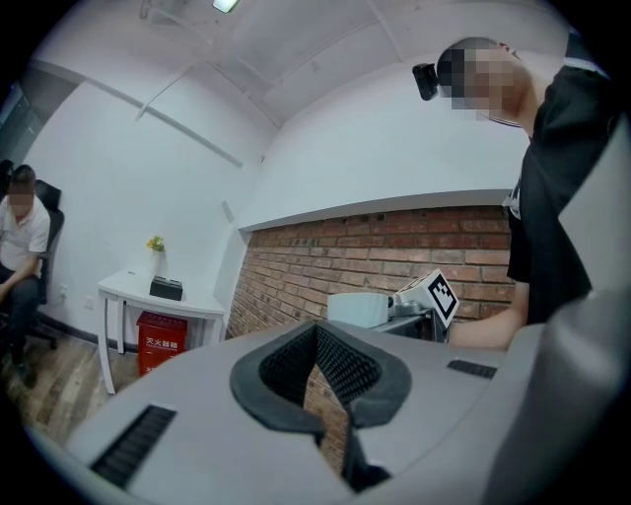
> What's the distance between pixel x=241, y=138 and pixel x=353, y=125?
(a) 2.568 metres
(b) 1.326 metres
(b) 1.326 metres
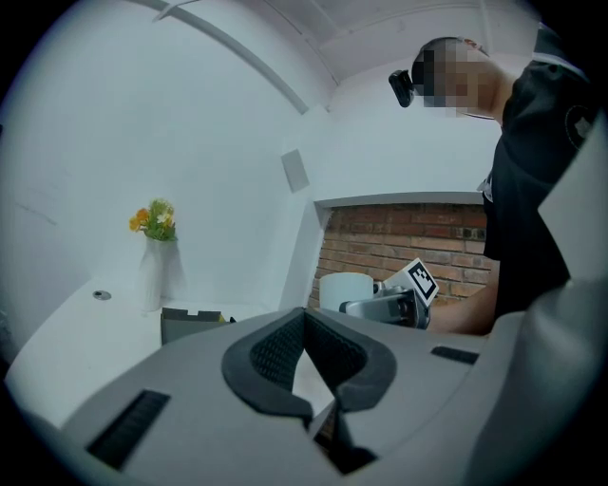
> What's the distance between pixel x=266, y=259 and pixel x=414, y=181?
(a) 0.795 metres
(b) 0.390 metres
(a) 0.795 metres
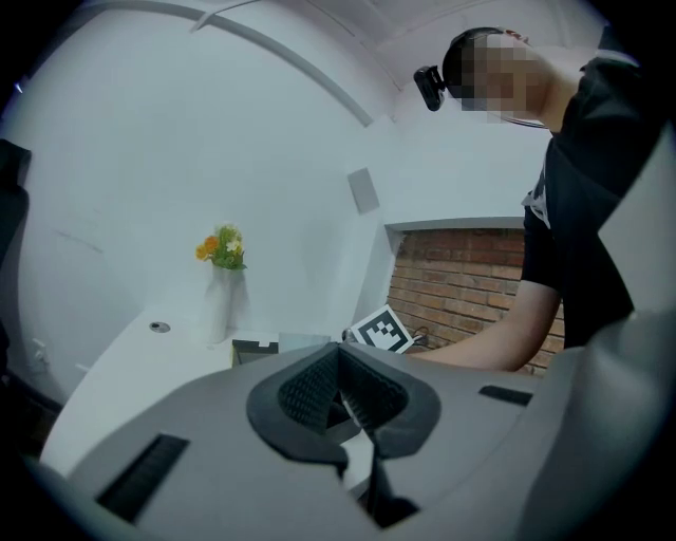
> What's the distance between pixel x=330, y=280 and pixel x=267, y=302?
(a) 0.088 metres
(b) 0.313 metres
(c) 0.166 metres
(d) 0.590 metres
(b) 0.313 metres
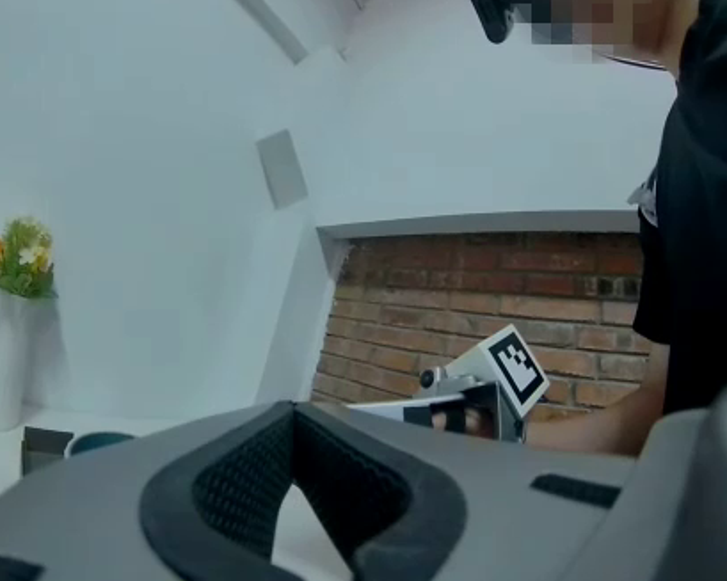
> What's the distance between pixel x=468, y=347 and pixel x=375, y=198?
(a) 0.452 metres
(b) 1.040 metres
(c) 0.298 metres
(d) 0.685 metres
(a) 0.452 metres
